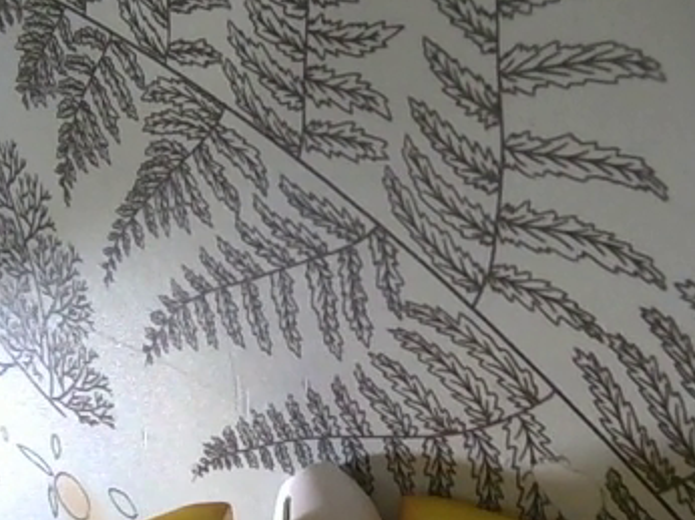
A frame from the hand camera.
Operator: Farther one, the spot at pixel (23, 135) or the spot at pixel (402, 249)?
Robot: the spot at pixel (23, 135)
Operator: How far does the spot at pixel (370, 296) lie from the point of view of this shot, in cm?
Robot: 8.7cm
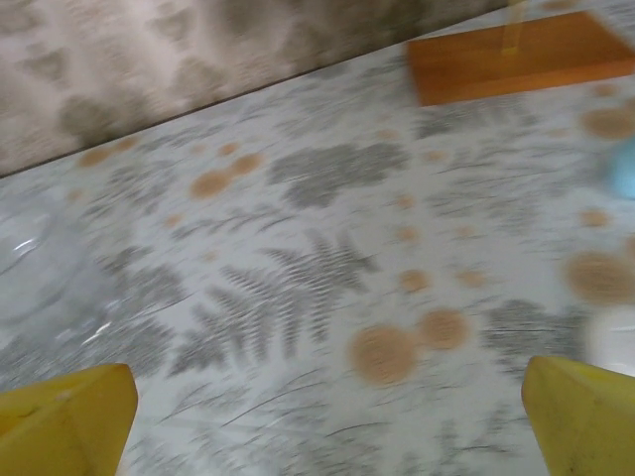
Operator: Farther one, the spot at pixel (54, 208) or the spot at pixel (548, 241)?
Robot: the spot at pixel (54, 208)
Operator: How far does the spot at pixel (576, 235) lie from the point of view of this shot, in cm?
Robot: 26.7cm
